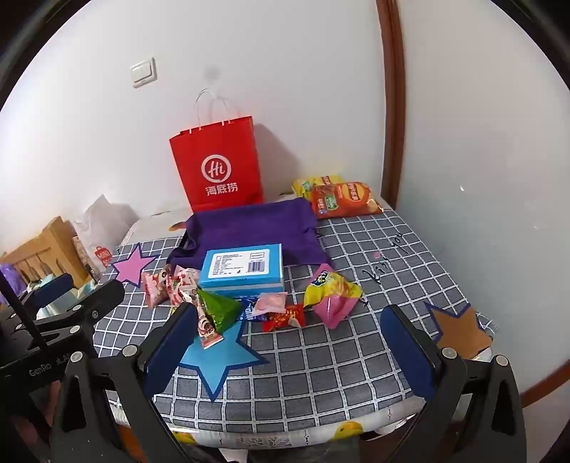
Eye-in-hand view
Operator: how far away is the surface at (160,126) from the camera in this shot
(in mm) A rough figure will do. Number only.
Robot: 539
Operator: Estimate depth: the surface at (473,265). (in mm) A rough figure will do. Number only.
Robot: 422
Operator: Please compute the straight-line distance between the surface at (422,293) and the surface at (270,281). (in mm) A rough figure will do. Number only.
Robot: 295
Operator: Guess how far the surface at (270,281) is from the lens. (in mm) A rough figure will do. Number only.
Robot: 379
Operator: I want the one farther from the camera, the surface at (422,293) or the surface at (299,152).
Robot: surface at (299,152)
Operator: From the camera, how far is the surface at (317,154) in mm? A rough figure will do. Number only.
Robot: 693
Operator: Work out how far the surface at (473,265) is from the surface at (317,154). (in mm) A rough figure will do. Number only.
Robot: 593
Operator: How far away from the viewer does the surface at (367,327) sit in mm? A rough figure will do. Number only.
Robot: 328
